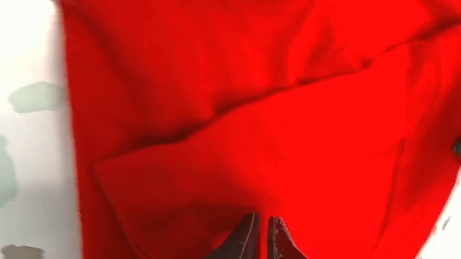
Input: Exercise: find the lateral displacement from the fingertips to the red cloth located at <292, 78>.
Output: right 1.2 cm
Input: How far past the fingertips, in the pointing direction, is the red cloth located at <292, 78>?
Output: 4.1 cm
